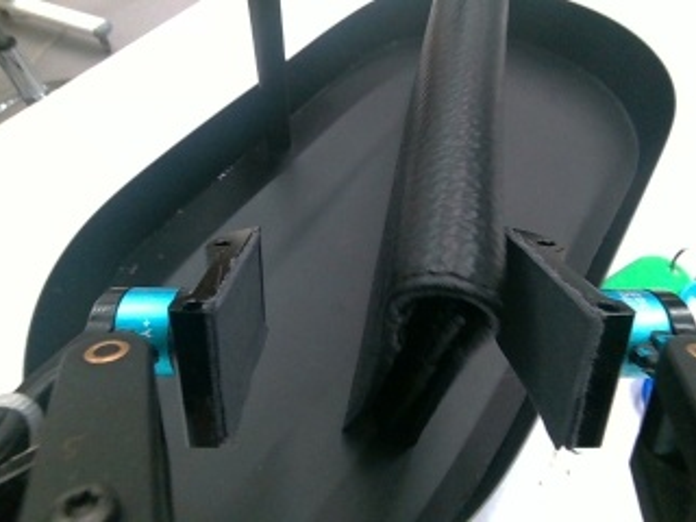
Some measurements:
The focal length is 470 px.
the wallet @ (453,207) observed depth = 8.4 cm
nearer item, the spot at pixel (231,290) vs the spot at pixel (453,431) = the spot at pixel (231,290)
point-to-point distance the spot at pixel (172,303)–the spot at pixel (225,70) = 23.7 cm
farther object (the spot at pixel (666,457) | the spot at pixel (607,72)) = the spot at pixel (607,72)
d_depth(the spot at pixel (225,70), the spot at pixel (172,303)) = 19.9 cm
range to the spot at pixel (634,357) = 7.9 cm
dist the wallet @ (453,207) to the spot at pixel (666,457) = 4.9 cm
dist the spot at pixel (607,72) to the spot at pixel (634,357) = 21.0 cm
